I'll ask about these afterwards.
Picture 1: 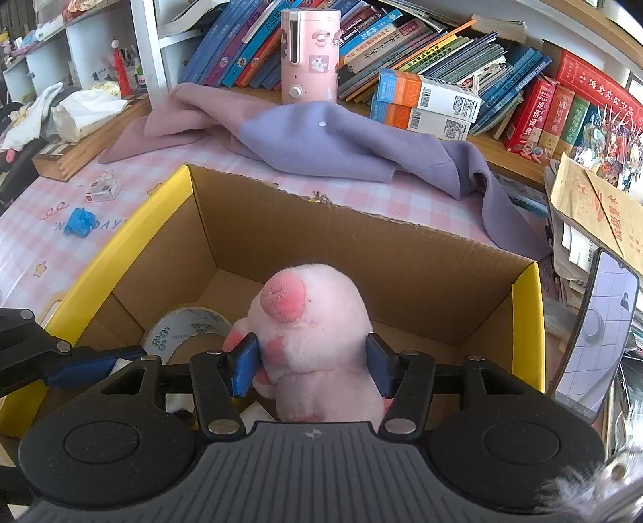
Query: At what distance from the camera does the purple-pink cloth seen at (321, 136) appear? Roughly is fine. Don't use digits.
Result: thirty-four centimetres
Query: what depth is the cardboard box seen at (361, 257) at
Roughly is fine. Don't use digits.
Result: nineteen centimetres
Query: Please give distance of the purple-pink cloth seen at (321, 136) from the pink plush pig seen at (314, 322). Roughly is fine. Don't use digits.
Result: twenty-eight centimetres
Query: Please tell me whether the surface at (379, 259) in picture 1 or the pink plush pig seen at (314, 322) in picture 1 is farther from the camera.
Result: the surface at (379, 259) in picture 1
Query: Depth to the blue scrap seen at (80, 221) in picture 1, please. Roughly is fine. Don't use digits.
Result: thirty centimetres
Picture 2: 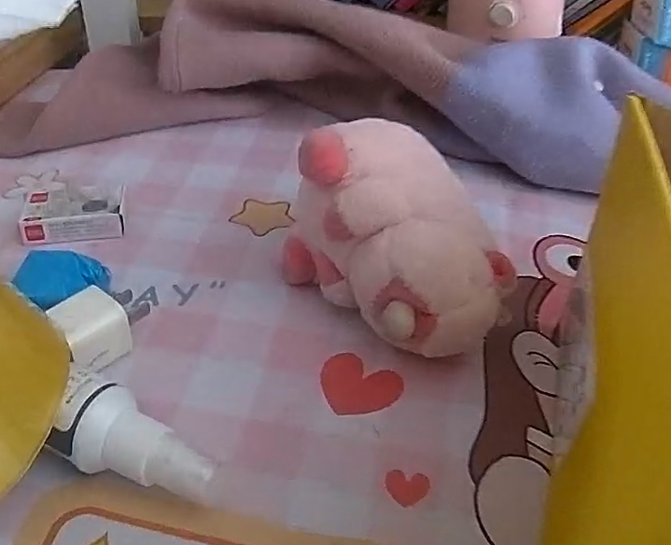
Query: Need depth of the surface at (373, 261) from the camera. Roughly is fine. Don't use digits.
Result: twenty-seven centimetres
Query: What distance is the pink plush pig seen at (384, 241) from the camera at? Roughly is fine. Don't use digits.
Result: twenty-seven centimetres
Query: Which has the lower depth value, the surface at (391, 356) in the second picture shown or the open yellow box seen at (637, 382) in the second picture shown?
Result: the open yellow box seen at (637, 382) in the second picture shown
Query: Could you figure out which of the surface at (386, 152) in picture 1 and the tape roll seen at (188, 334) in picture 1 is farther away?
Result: the surface at (386, 152) in picture 1
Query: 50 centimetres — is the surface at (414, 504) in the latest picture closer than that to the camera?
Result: yes
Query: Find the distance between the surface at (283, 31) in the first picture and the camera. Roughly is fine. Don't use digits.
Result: thirty-one centimetres
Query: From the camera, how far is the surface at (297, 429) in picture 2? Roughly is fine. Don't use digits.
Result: twenty-six centimetres
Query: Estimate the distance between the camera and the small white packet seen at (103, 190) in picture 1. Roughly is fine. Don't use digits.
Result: thirty-four centimetres
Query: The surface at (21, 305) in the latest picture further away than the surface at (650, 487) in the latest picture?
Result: yes
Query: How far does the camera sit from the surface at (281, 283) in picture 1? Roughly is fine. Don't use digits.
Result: twelve centimetres
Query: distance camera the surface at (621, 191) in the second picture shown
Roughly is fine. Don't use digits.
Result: twenty-three centimetres
